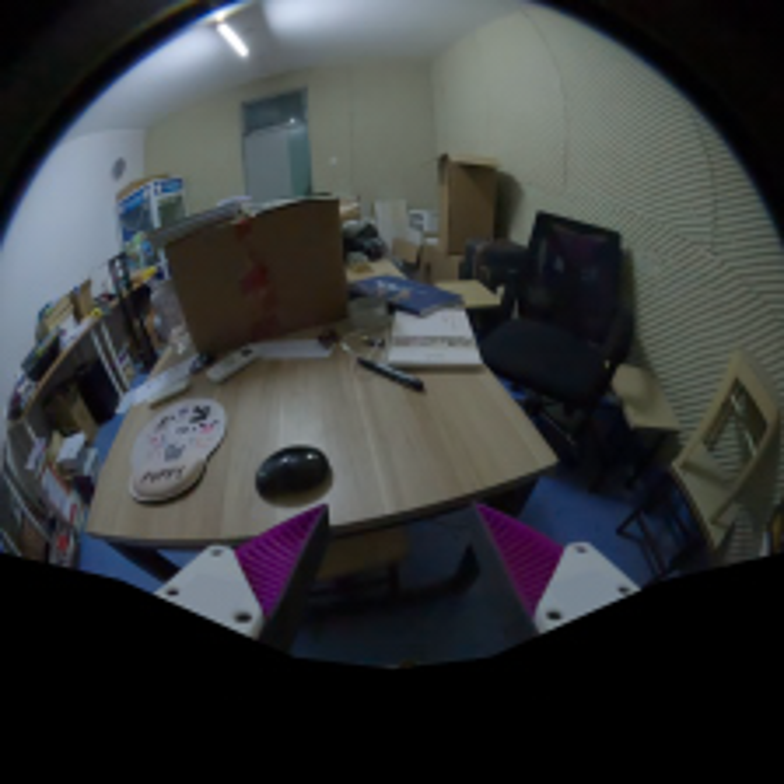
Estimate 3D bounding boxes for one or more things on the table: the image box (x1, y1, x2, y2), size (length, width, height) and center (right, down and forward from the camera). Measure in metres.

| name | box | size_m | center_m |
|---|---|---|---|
| black computer mouse | [256, 444, 332, 497] | [0.099, 0.056, 0.030] | [-0.131, 0.109, 0.373] |

